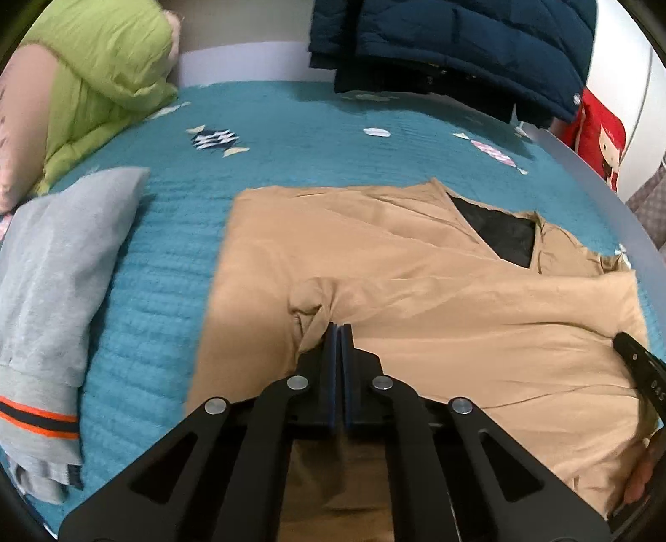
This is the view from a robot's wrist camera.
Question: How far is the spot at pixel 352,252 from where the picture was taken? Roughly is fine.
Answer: 15 centimetres

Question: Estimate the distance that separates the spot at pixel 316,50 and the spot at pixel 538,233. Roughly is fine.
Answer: 44 centimetres

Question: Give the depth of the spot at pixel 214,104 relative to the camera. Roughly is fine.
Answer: 44 centimetres

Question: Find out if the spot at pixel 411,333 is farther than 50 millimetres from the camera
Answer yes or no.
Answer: yes

